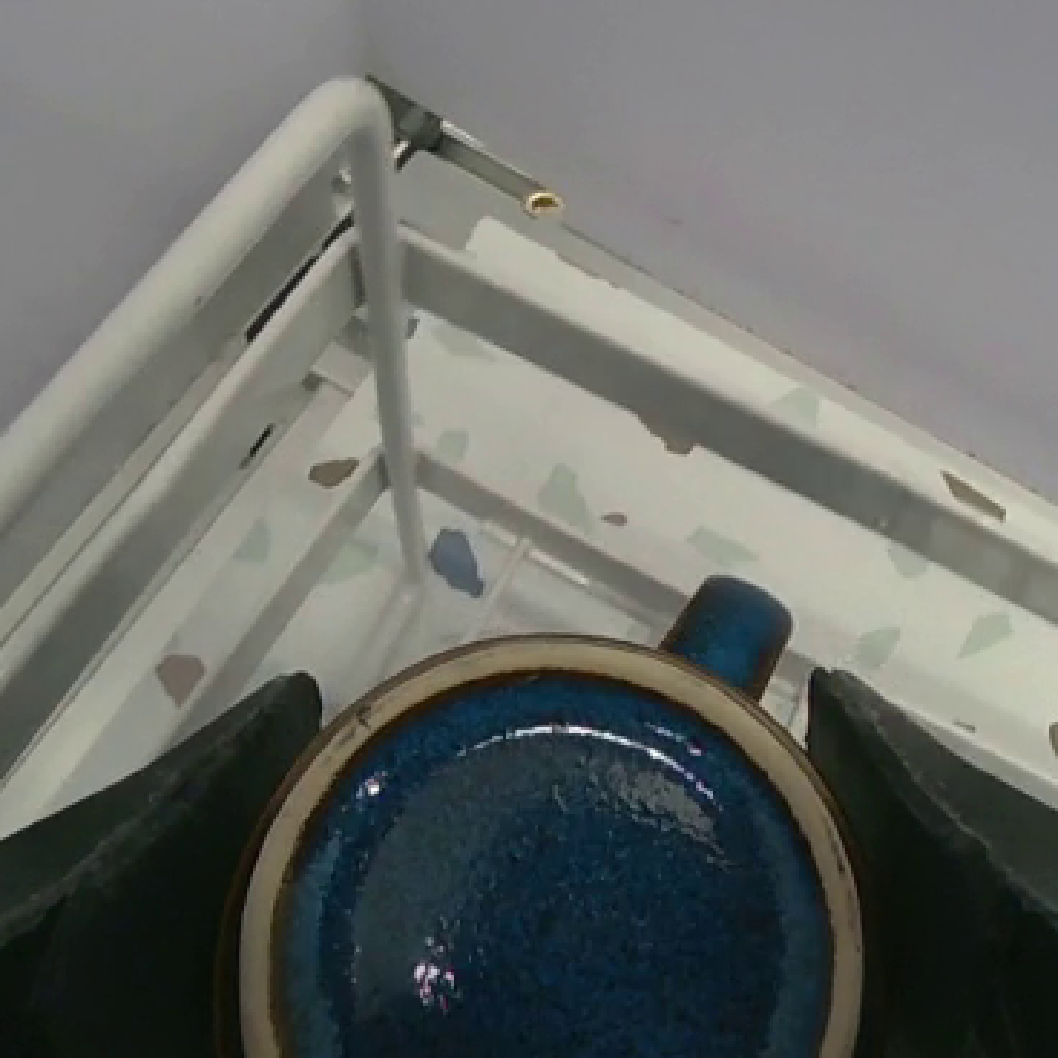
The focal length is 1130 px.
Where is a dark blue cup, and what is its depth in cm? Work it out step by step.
Location: (553, 927)
Opposite edges: (251, 885), (858, 885)
Apparent size = 858 − 251 = 607 px
True size ≈ 5.0 cm
Distance = focal length × true size ÷ apparent size = 1130 × 5.0 ÷ 607 = 9.3 cm
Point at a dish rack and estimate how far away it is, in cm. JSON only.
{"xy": [389, 424], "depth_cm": 23.5}
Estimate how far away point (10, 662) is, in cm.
20.3
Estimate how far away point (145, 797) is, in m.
0.103
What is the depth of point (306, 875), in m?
0.090
